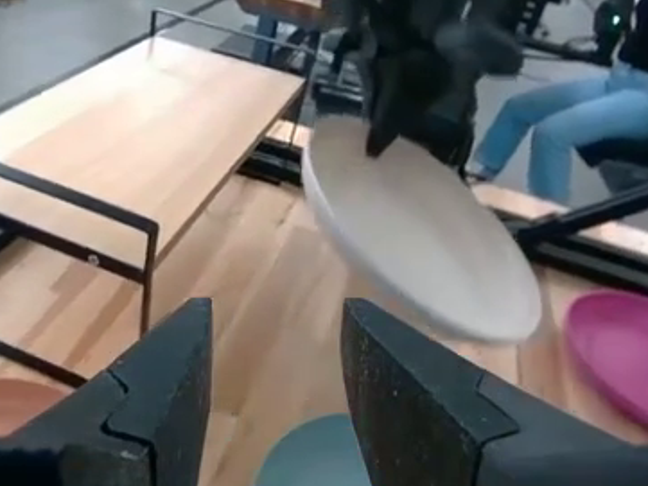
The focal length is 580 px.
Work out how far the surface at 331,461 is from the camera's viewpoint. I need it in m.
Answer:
0.440 metres.
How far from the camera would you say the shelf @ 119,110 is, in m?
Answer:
0.506 metres.
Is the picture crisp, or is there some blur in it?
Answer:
The picture is somewhat blurry, especially around the dark gripper at the top.
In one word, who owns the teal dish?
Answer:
Unknown
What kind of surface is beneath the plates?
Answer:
It is a light wooden surface with visible planks.
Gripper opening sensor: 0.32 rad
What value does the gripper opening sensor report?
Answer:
The gripper opening sensor reports 0.32 rad.
